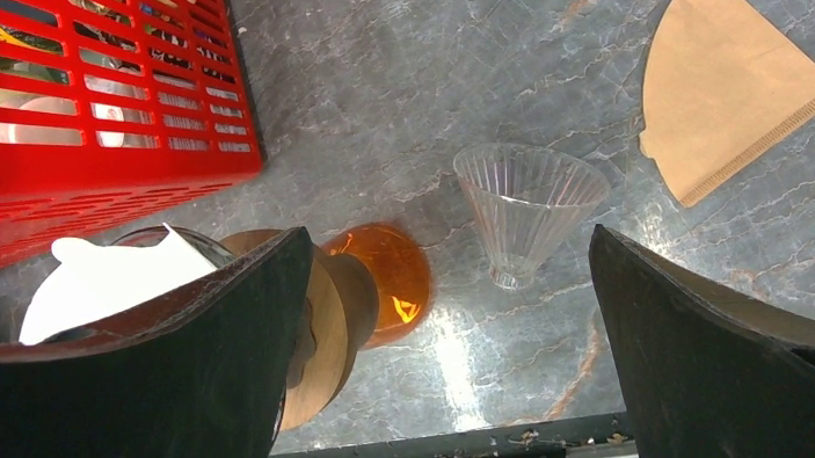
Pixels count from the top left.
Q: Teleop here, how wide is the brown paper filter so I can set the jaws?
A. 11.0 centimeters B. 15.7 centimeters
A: A
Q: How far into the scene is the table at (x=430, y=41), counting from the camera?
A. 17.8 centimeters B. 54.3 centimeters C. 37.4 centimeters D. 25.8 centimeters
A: C
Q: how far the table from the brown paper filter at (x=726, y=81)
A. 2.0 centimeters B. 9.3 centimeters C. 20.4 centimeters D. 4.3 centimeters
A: C
